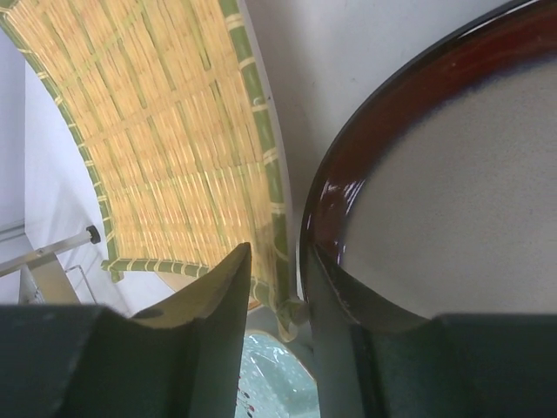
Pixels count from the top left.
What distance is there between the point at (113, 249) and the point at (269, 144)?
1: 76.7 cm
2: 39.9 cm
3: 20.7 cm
3

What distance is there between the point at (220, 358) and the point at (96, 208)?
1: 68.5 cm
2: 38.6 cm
2

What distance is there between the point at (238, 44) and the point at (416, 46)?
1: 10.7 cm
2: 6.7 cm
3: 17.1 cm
2

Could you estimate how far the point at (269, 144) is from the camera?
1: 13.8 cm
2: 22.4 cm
1

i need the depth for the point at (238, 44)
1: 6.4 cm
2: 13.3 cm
2

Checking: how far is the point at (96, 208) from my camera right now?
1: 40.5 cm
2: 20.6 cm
1

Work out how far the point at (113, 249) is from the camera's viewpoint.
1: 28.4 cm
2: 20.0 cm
1

